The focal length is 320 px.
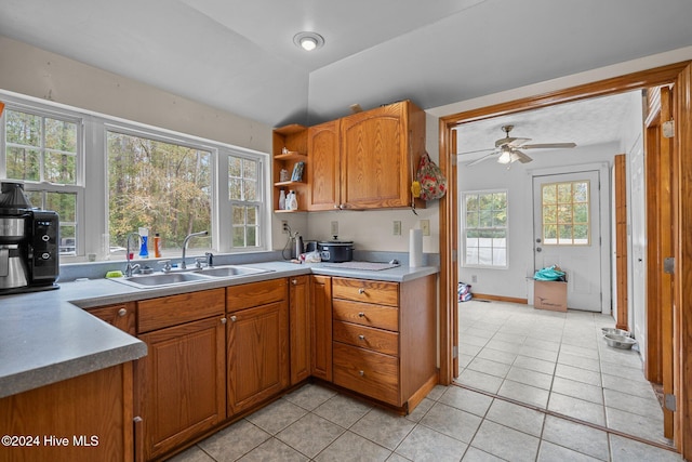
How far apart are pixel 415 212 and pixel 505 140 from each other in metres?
1.62

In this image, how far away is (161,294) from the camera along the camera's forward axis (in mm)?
1593

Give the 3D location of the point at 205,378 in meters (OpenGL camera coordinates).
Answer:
(-0.78, -0.82, -1.78)

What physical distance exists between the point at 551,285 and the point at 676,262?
3.10 metres

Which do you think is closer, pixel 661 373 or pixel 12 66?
pixel 12 66

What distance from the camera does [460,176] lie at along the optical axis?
5566 millimetres

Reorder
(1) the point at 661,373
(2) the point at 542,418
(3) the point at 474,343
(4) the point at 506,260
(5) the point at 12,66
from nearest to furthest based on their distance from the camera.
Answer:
1. (5) the point at 12,66
2. (2) the point at 542,418
3. (1) the point at 661,373
4. (3) the point at 474,343
5. (4) the point at 506,260

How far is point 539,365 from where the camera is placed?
9.09 feet

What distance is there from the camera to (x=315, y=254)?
2779 millimetres

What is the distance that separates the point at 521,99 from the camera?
7.02ft

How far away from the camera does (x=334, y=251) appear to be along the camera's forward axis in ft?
9.00

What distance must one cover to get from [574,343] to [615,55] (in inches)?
106

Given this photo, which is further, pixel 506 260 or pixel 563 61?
pixel 506 260

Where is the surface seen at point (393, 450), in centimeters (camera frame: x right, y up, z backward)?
(25, -117, -171)

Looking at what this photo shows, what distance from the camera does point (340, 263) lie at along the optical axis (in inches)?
106

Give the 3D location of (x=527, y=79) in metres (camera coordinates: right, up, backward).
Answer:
(1.19, 0.99, -2.09)

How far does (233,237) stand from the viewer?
2809mm

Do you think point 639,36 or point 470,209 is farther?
point 470,209

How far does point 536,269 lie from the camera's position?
4.77m

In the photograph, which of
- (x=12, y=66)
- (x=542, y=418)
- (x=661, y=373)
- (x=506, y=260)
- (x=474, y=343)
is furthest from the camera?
(x=506, y=260)

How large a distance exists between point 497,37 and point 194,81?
6.62ft

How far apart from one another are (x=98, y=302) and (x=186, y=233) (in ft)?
3.92

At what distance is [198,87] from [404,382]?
2479 millimetres
